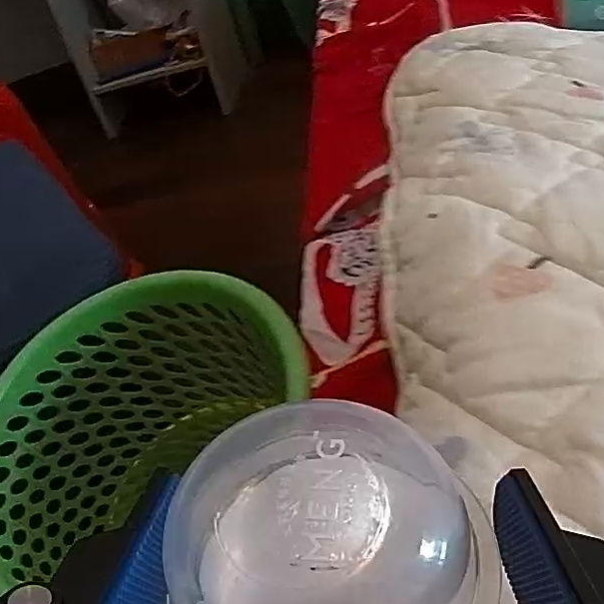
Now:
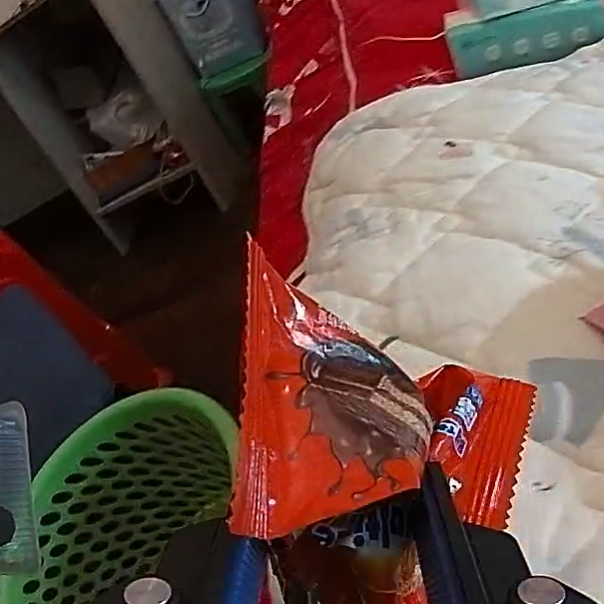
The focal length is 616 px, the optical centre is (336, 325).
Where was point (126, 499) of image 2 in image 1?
[118, 390]
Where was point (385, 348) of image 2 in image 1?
[537, 267]
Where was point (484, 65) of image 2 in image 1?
[592, 21]
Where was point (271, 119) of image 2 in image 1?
[326, 23]
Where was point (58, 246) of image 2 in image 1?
[41, 119]
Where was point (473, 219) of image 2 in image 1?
out of view
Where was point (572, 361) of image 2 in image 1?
out of view
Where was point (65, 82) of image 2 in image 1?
out of view
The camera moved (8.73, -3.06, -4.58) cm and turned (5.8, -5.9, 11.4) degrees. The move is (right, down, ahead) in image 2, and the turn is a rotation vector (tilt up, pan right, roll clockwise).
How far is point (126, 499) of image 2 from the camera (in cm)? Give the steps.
In image 1: (118, 390)
Lens distortion: too large to triangulate
Depth by eye ≈ 55.2 cm
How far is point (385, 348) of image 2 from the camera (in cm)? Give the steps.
In image 1: (537, 267)
Lens distortion: too large to triangulate
Depth by eye ≈ 29.9 cm
